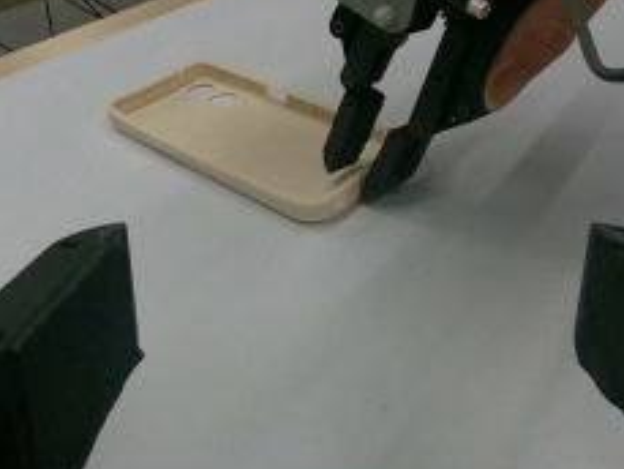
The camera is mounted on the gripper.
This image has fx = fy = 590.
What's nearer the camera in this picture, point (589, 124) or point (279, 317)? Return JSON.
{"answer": "point (279, 317)"}
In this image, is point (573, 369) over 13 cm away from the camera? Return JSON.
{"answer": true}
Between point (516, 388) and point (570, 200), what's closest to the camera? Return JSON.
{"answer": "point (516, 388)"}
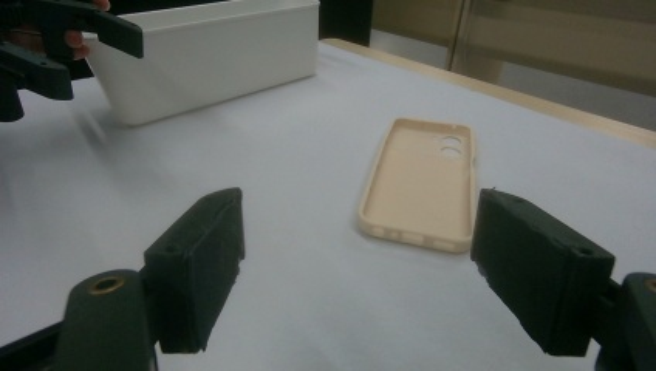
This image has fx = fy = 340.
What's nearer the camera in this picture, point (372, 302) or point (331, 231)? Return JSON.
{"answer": "point (372, 302)"}
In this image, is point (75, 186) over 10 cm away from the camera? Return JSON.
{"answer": true}
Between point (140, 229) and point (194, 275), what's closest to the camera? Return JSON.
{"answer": "point (194, 275)"}
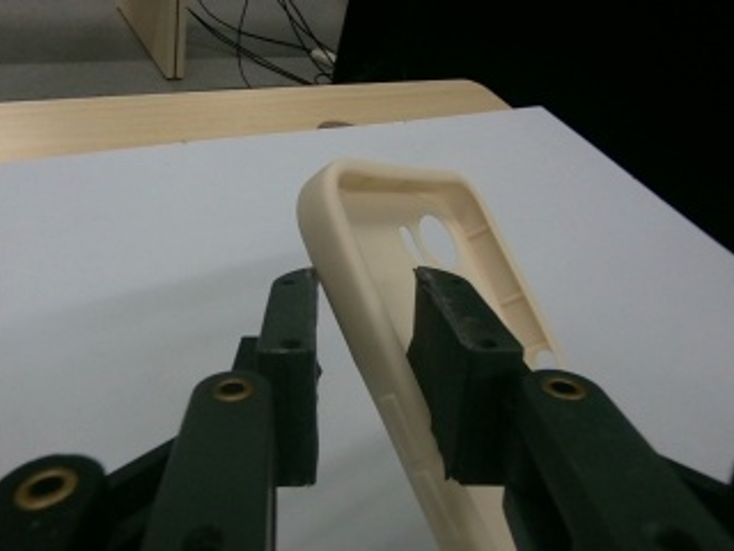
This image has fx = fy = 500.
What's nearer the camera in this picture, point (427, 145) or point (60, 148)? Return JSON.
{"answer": "point (60, 148)"}
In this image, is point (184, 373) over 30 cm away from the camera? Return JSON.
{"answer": false}
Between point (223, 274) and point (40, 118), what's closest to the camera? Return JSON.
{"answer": "point (223, 274)"}
